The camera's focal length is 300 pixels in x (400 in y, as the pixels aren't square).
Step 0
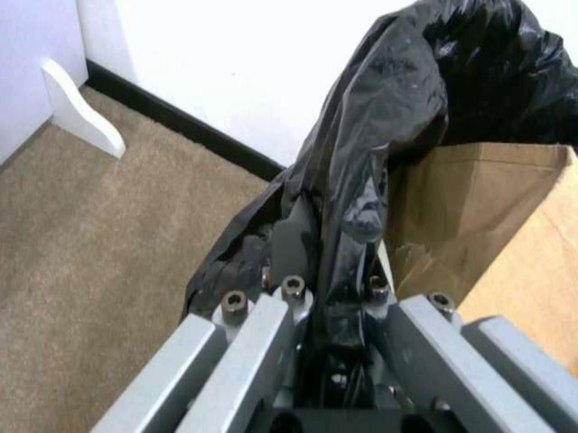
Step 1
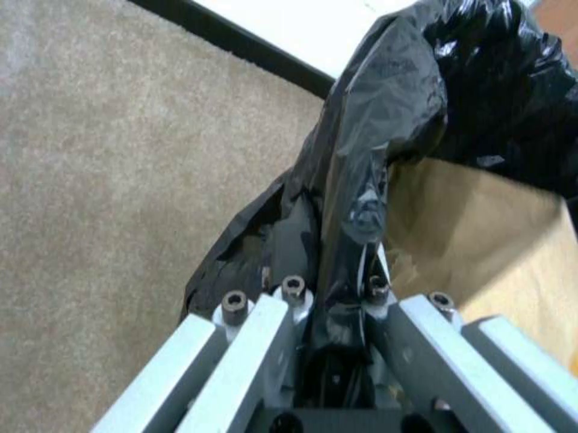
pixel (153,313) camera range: 17 inches
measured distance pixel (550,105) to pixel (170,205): 18 inches
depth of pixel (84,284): 16 inches
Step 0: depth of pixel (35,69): 20 inches
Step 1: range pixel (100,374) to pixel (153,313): 3 inches
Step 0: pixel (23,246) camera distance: 19 inches
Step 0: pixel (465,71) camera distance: 6 inches
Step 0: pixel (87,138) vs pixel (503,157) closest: pixel (503,157)
